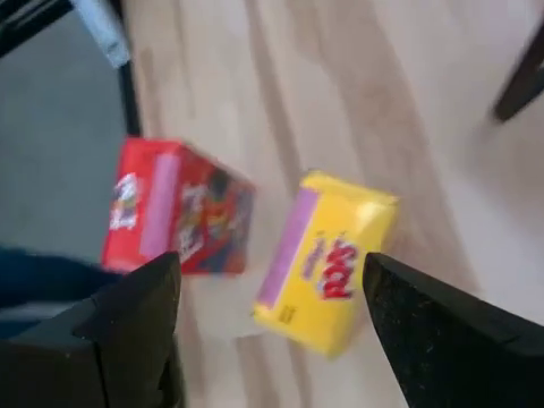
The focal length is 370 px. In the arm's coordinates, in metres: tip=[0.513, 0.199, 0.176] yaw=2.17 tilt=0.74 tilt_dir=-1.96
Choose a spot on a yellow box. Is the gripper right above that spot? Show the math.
Yellow box: at (328, 266)
Spot straight below the gripper: (305, 273)
Error right in the picture ≈ 0.009 m
Error up in the picture ≈ 0.002 m
Picture right, in the arm's axes = (cos(yaw), sin(yaw)) = (cos(2.17), sin(2.17)) = (-0.564, 0.826)
Picture up, in the arm's axes = (-sin(yaw), cos(yaw)) = (-0.826, -0.564)
Move = error right · picture right + error up · picture up = 0.009 · (-0.564, 0.826) + 0.002 · (-0.826, -0.564) = (-0.007, 0.006) m
Goal = tip + move = (0.513, 0.199) + (-0.007, 0.006) = (0.506, 0.205) m
Length of the move = √((-0.007)² + 0.006²) = 0.009 m
Lined up (within 0.02 m)? 0.009 < 0.02, so yes
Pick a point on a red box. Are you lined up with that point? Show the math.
Red box: at (175, 221)
Spot straight below the gripper: (305, 273)
Error right in the picture ≈ -0.079 m
Error up in the picture ≈ 0.031 m
Picture right, in the arm's axes = (cos(yaw), sin(yaw)) = (cos(2.17), sin(2.17)) = (-0.564, 0.826)
Picture up, in the arm's axes = (-sin(yaw), cos(yaw)) = (-0.826, -0.564)
Move = error right · picture right + error up · picture up = -0.079 · (-0.564, 0.826) + 0.031 · (-0.826, -0.564) = (0.019, -0.083) m
Goal = tip + move = (0.513, 0.199) + (0.019, -0.083) = (0.532, 0.116) m
Length of the move = √(0.019² + (-0.083)²) = 0.085 m
Lined up (within 0.02 m)? 0.085 ≥ 0.02, so no
